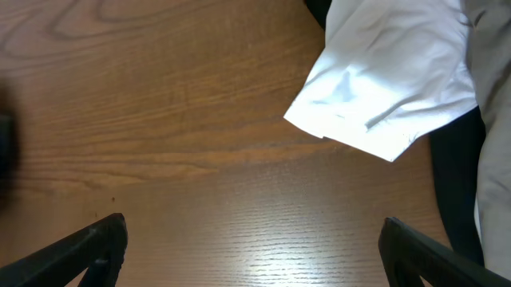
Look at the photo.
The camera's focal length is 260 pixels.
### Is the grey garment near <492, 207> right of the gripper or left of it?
Looks like right.

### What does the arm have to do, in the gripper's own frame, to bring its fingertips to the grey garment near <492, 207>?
It's 17.7 cm right, 5.2 cm down and 8.3 cm forward.

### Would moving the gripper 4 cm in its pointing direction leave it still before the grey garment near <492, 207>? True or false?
true

